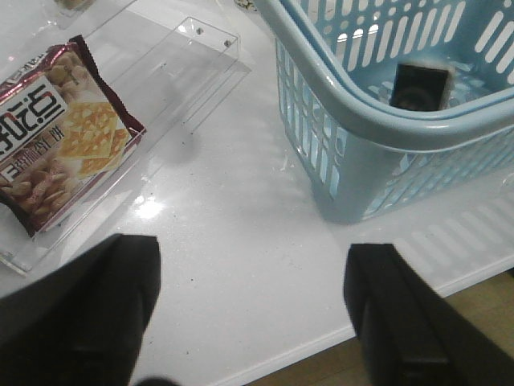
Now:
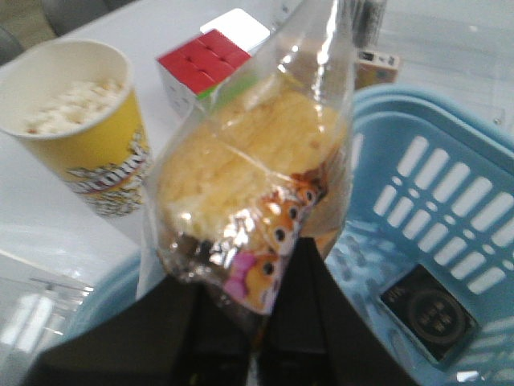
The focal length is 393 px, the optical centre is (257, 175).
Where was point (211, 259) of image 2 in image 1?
out of view
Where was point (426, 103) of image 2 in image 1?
out of view
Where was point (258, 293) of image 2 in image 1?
out of view
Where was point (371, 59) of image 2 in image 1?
out of view
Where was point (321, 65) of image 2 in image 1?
out of view
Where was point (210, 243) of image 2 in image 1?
out of view
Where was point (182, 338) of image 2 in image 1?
on the gripper
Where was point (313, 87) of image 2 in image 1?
out of view
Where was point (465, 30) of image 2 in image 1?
out of view
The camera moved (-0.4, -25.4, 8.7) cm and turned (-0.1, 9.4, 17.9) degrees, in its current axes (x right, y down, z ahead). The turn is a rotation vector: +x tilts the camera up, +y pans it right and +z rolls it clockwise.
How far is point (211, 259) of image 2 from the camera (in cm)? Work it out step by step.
Same point in image 1: out of view, so can't triangulate
Estimated depth ≈ 8.2 cm
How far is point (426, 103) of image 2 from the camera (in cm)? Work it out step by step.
Same point in image 1: out of view, so can't triangulate
Estimated depth ≈ 30.1 cm
